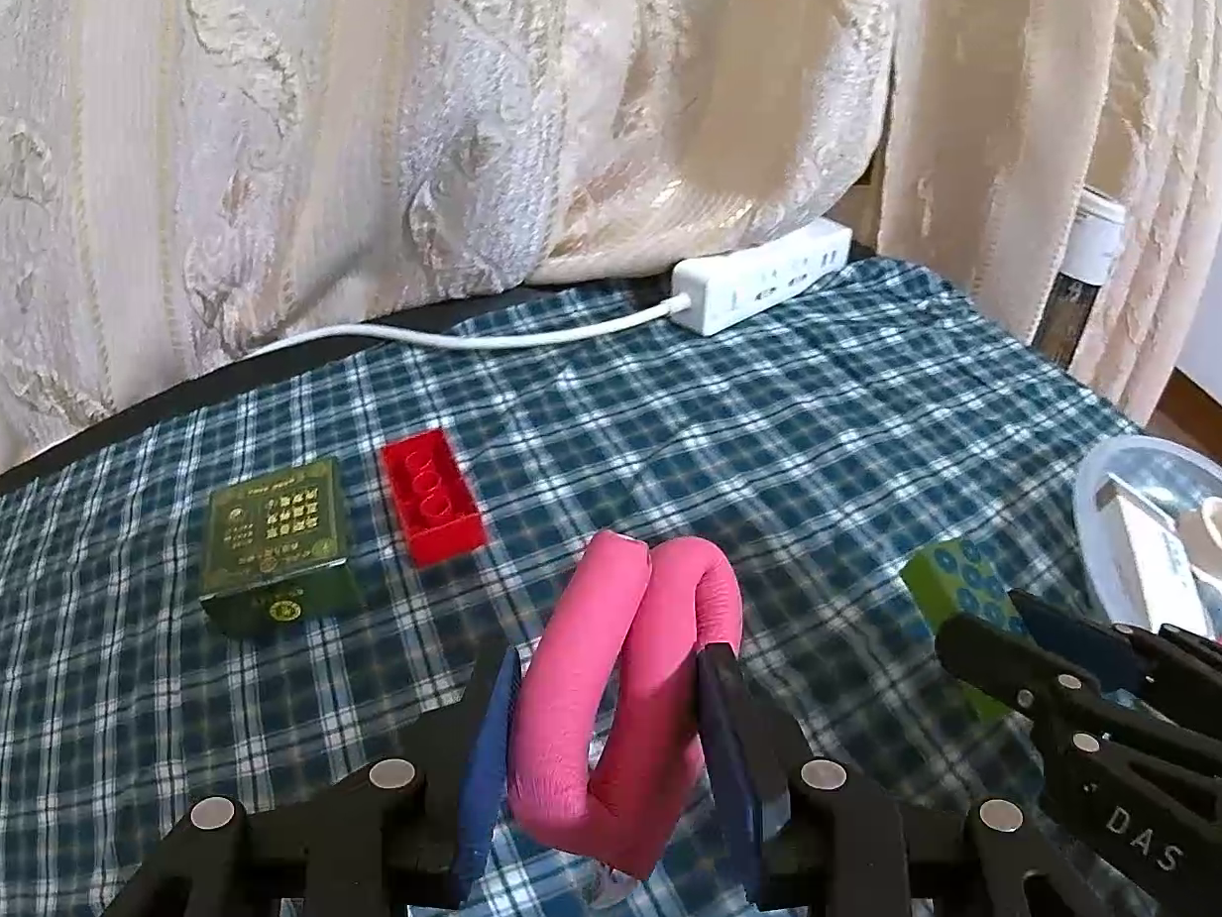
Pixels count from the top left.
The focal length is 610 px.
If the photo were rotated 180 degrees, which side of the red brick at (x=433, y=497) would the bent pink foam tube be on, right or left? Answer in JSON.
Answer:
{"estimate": "left"}
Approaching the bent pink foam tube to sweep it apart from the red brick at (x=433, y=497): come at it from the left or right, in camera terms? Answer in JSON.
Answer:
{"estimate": "left"}
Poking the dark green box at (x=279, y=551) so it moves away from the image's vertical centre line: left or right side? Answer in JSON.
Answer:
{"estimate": "right"}
